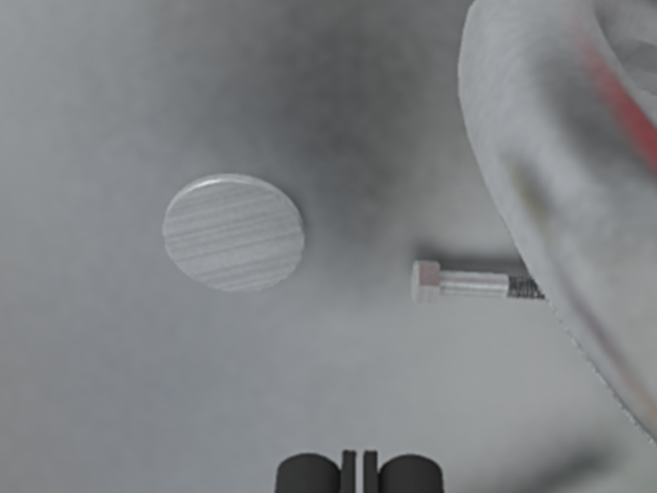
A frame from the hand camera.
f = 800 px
sensor-to-bolt seen at (x=468, y=283) distance = 12.6 cm
farther object (the coin seen at (x=234, y=233) | the surface at (x=612, y=111)) = the coin seen at (x=234, y=233)
the surface at (x=42, y=44) distance from viewpoint = 10.8 cm
range to the surface at (x=39, y=79) = 11.1 cm
distance from the coin seen at (x=234, y=233) to the surface at (x=478, y=371) = 5.2 cm
the surface at (x=478, y=371) depth from viewpoint = 14.4 cm
more distant: the surface at (x=166, y=117) or the surface at (x=224, y=370) = the surface at (x=224, y=370)
